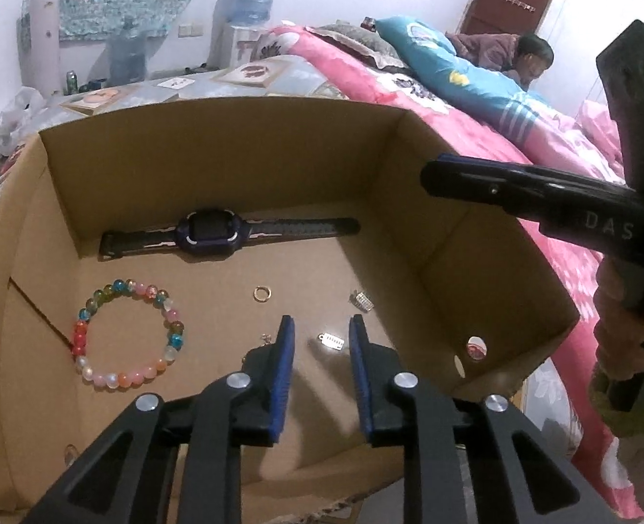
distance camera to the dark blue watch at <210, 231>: 21.9 centimetres
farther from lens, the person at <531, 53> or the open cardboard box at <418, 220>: the person
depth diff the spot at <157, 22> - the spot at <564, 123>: 49.4 centimetres
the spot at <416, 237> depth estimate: 25.2 centimetres
